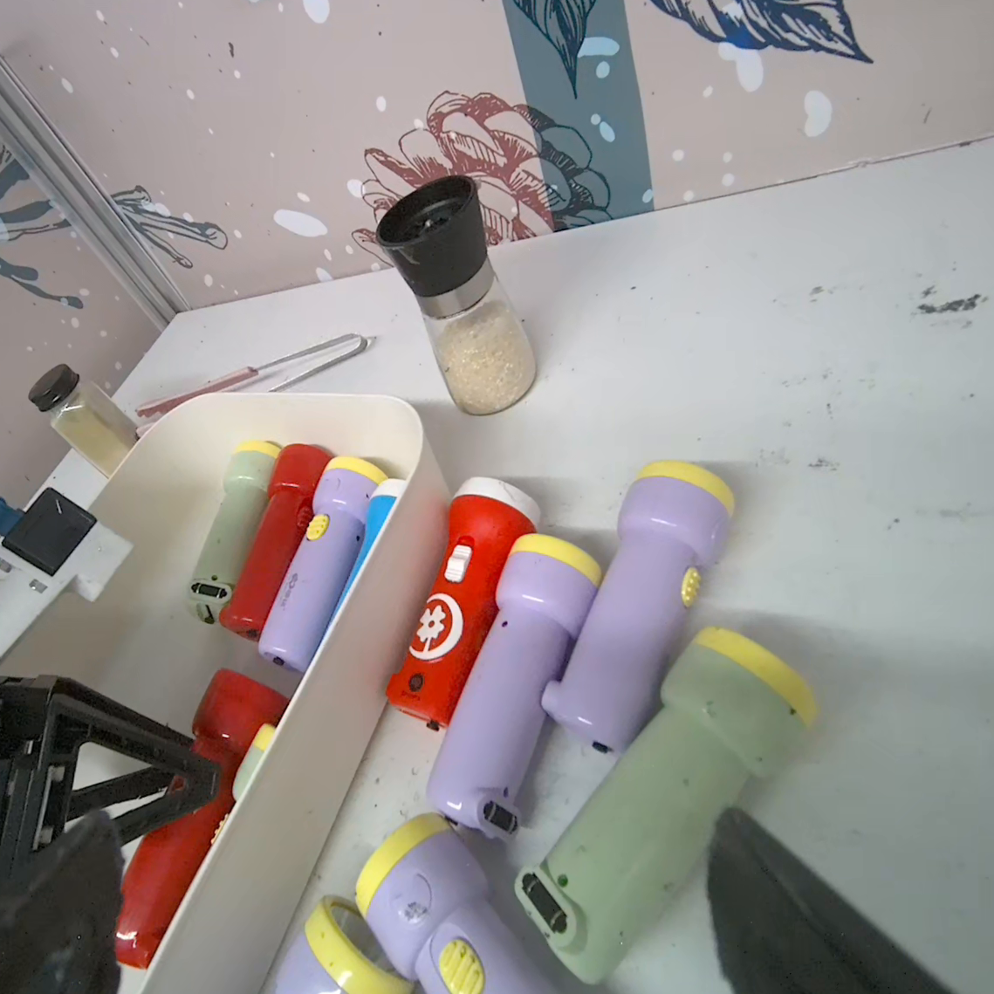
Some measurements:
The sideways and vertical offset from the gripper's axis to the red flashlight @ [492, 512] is 37mm right and 49mm down.
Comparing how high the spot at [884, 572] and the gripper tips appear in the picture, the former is higher.
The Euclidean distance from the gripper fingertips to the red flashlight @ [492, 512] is 213mm.
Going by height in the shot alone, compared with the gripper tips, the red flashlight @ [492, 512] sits higher.
